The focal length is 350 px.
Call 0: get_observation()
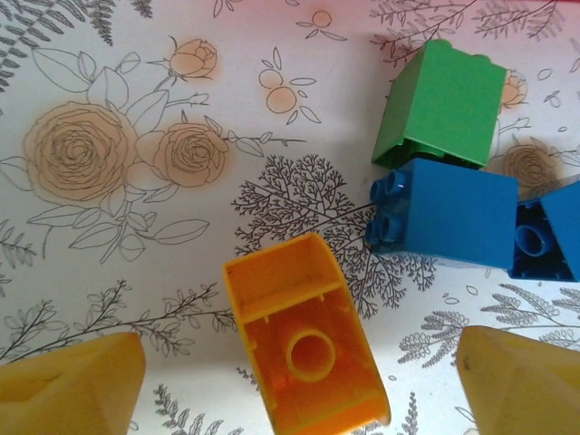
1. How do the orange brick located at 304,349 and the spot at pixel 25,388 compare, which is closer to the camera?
The spot at pixel 25,388, I think.
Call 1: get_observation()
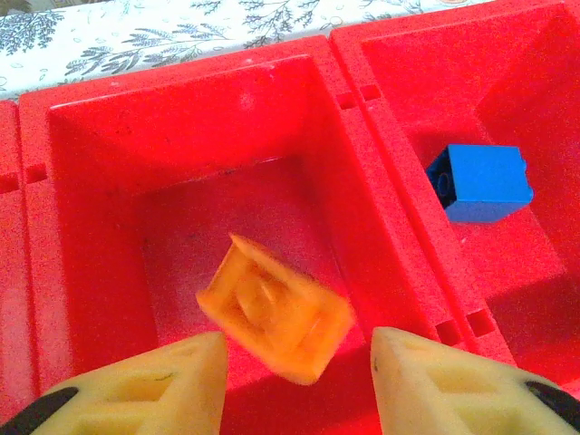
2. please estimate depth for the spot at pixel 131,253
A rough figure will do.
0.17m or so.
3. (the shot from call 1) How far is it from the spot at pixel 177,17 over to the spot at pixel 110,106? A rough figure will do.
Around 0.15m.
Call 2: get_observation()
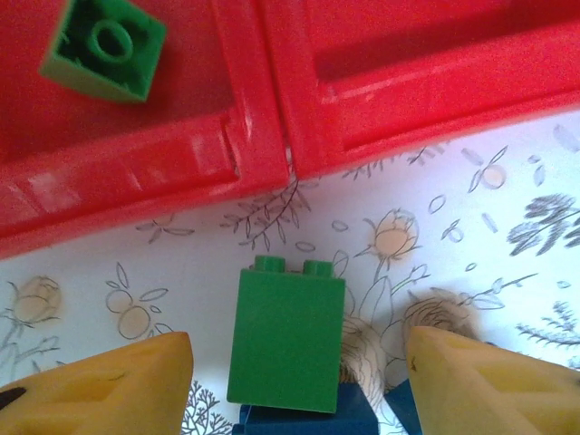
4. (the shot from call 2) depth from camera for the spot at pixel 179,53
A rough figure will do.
Roughly 0.14m.
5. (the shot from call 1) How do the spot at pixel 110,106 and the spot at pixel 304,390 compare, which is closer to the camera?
The spot at pixel 110,106.
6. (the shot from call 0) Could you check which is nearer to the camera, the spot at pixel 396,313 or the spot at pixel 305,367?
the spot at pixel 305,367
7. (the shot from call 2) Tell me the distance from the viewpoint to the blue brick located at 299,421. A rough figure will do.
Roughly 0.10m.
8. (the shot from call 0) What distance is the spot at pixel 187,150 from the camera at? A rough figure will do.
0.14m from the camera.
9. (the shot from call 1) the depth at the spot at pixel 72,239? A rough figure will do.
0.12m.
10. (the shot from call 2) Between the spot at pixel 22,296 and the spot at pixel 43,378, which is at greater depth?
The spot at pixel 22,296 lies farther out.
